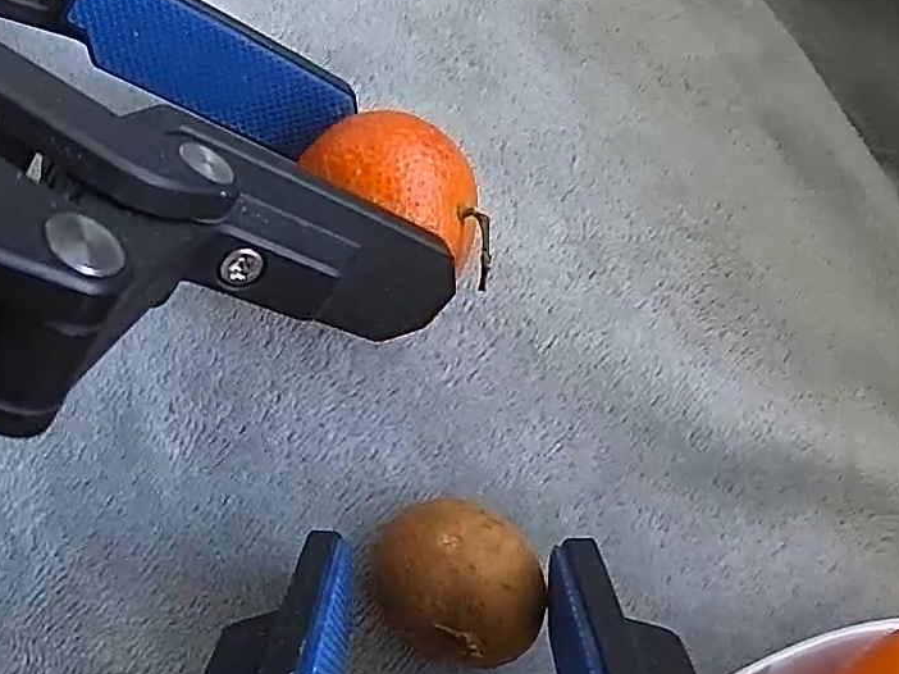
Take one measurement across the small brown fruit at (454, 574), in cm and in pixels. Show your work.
Physical span ≈ 2.6 cm
Opposite edges: (439, 660), (469, 500)
Span in the image = sqrt((469 - 439)^2 + (660 - 500)^2) = 163 px
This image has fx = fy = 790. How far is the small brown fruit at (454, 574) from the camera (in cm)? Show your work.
Depth = focal length * physical span / span in the image = 790 * 2.6 / 163 = 12.6 cm
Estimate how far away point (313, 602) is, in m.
0.098
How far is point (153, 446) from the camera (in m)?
0.135
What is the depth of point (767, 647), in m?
0.142
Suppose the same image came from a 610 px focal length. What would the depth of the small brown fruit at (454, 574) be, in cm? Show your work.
Depth = focal length * physical span / span in the image = 610 * 2.6 / 163 = 9.7 cm
